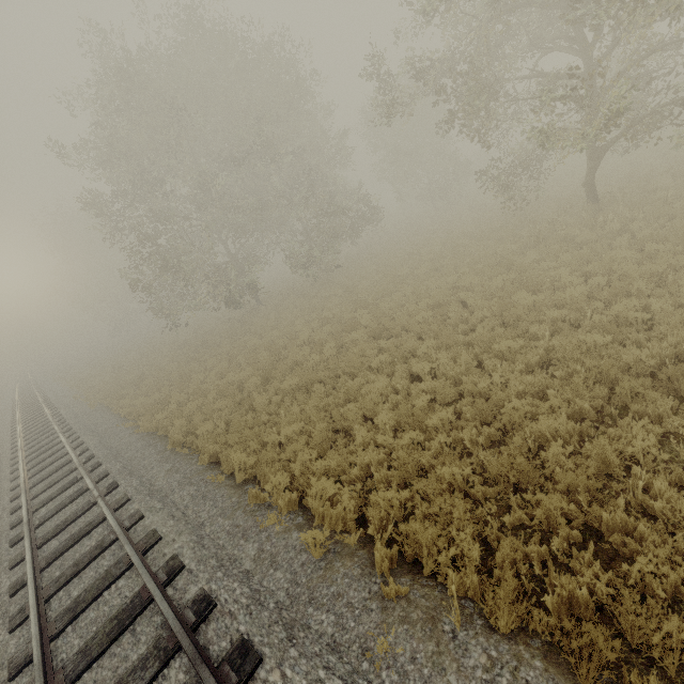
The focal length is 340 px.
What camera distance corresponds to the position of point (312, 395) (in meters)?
9.35

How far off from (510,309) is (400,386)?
4.19 meters

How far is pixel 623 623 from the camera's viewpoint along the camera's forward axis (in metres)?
3.21

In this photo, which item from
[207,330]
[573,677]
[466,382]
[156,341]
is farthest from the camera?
[156,341]

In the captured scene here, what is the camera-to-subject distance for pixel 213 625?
4.63 metres

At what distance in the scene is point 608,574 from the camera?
3.64 m

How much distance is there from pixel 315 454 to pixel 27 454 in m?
15.9

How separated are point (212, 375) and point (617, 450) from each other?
46.4ft

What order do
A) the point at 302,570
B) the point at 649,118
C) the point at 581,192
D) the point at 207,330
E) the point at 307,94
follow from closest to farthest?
1. the point at 302,570
2. the point at 649,118
3. the point at 581,192
4. the point at 307,94
5. the point at 207,330

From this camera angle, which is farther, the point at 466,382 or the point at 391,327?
the point at 391,327

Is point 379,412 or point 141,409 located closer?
point 379,412

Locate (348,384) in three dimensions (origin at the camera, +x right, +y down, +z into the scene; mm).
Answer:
(192, 1168, 9461)

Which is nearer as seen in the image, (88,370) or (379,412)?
(379,412)

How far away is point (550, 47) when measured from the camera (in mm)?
13734

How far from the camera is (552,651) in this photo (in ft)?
11.1

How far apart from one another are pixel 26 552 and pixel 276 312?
17231 millimetres

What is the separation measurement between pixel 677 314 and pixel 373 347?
729cm

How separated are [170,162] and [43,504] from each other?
1669 cm

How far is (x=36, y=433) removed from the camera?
18.2m
